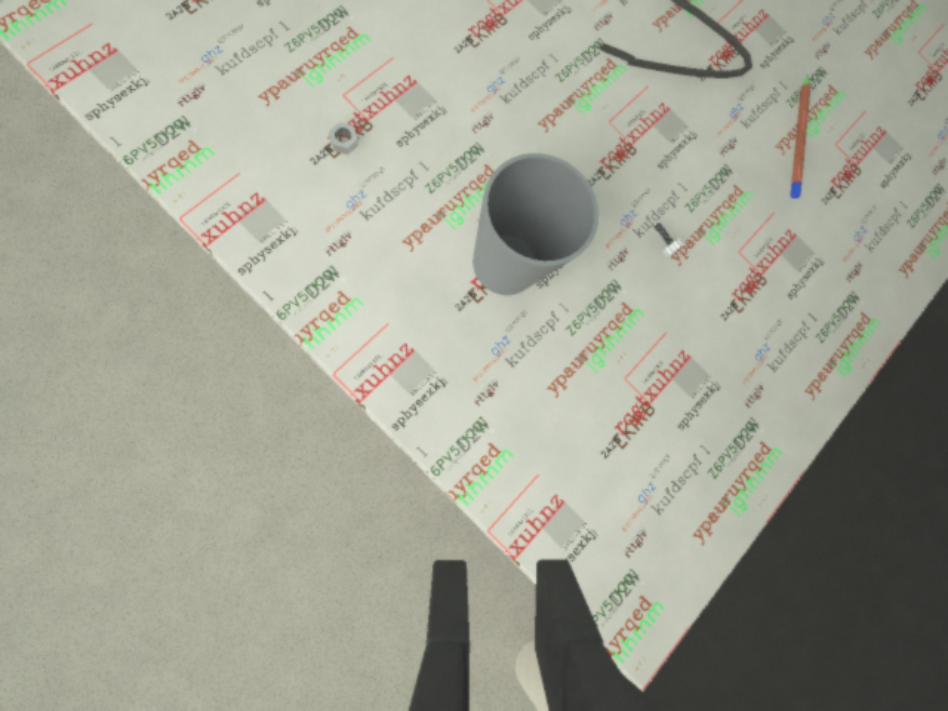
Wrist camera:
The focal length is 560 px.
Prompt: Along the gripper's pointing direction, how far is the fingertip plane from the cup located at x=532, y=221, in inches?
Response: 12.2 in

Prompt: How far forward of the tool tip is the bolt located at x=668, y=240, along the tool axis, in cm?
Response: 34.7 cm

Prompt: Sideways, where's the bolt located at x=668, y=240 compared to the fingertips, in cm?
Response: 16.5 cm right

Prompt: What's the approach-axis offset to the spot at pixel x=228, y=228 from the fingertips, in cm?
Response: 30.9 cm

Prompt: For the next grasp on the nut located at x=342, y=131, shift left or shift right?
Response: left

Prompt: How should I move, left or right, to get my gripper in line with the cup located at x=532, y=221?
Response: right

